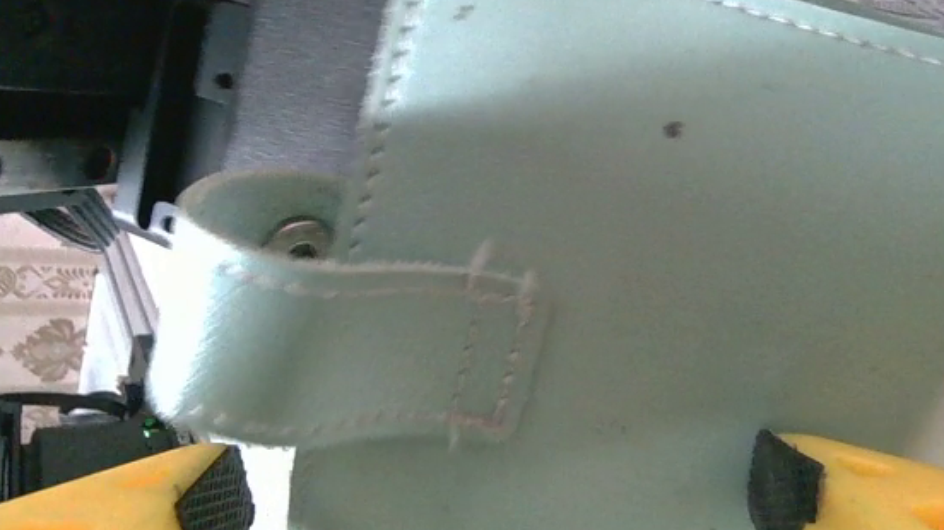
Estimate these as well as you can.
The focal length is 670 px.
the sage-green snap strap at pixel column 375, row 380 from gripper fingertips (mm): 30
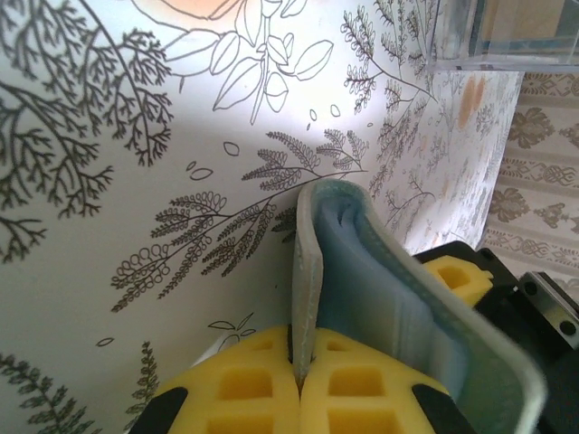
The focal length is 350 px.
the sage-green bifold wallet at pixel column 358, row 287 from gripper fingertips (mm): 23
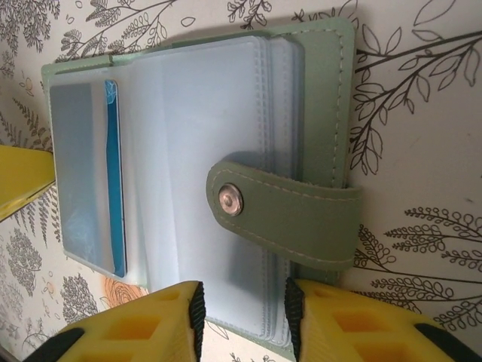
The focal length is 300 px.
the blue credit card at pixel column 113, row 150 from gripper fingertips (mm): 79
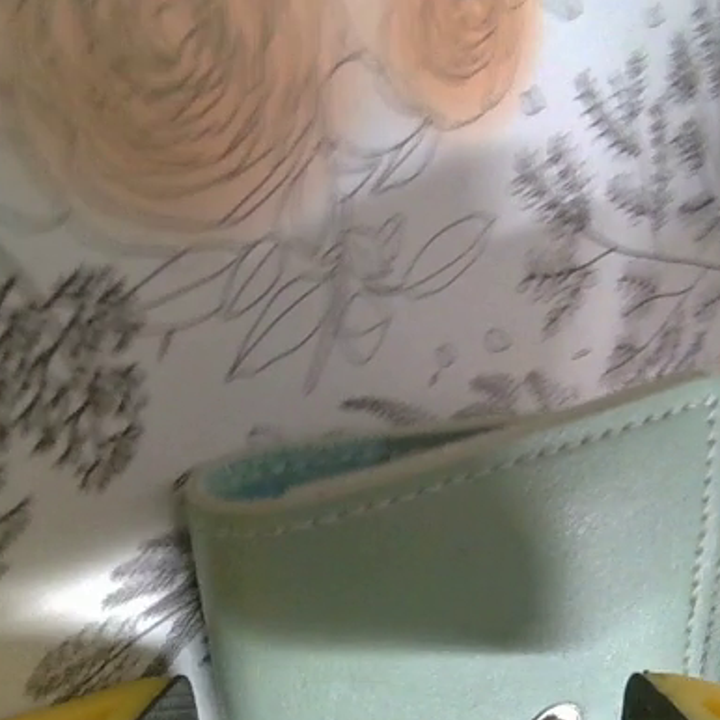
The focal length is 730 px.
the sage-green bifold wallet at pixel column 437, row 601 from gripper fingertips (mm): 17
